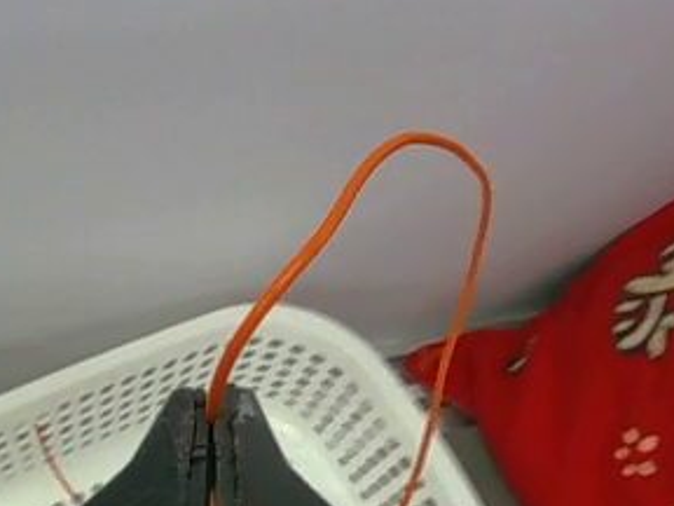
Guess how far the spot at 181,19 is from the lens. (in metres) About 0.290m from the camera.
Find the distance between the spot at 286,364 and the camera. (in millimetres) Maybe 499mm.
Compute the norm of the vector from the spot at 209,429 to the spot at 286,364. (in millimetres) Close to 379mm.
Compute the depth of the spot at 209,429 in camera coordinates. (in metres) I'd say 0.122m.
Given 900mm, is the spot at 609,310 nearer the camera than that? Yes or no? Yes
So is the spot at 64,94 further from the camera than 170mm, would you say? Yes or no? Yes
